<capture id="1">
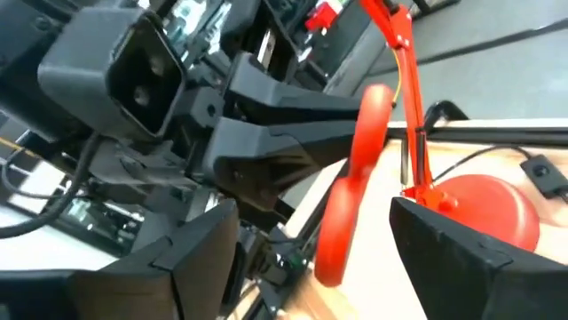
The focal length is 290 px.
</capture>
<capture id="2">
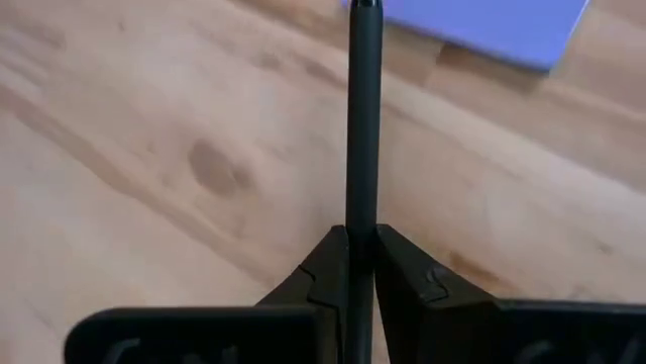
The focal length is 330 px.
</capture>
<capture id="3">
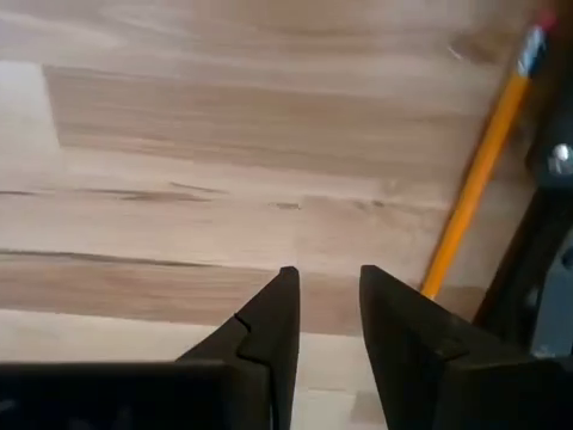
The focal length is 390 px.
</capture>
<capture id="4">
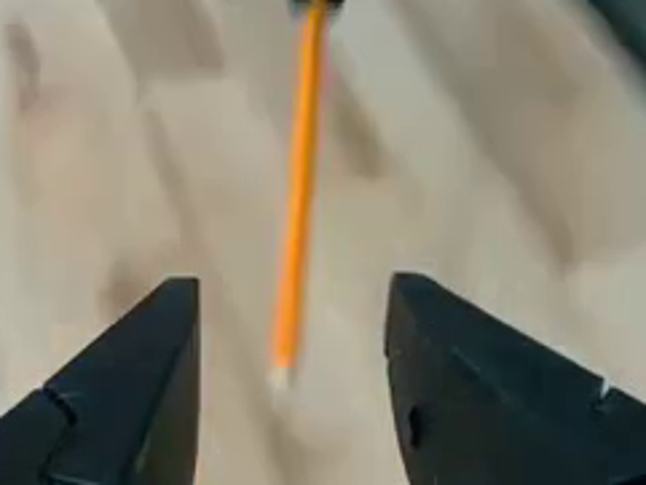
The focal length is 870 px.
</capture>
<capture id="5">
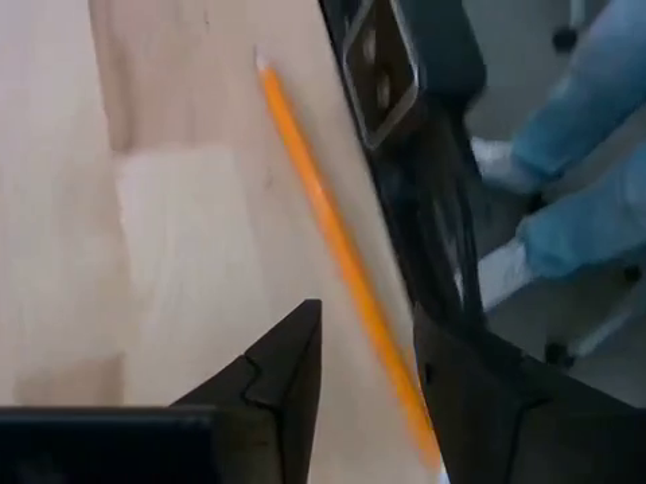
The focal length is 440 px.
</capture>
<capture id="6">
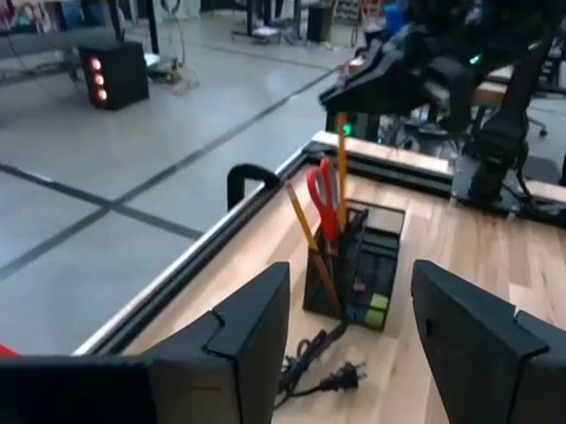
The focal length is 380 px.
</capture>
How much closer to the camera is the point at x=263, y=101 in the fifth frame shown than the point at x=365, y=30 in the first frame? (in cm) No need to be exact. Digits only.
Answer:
359
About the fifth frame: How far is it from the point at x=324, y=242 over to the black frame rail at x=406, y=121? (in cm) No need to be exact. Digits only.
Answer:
5
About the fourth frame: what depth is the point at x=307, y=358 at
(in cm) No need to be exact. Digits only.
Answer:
29
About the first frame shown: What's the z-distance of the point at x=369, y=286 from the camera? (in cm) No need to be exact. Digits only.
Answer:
44
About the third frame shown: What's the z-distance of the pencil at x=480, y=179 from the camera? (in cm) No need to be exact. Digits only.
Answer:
16
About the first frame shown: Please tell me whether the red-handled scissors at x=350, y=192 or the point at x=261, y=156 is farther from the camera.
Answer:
point at x=261, y=156
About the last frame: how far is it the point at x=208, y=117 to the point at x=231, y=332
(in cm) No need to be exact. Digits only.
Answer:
366
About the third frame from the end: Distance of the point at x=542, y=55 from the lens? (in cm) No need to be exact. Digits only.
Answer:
41
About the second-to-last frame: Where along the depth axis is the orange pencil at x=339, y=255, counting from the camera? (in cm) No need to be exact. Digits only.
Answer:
16
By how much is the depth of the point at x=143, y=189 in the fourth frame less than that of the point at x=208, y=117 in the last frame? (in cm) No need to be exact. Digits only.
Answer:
324
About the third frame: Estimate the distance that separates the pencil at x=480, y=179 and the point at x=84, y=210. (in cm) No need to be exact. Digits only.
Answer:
17
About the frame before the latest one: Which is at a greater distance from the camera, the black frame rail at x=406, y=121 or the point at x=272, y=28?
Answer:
point at x=272, y=28
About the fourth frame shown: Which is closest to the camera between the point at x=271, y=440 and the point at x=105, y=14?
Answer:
point at x=271, y=440
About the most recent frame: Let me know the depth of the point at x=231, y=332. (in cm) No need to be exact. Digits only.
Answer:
7
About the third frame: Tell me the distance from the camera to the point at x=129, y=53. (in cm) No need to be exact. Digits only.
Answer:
14
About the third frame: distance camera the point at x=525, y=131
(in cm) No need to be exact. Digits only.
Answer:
15
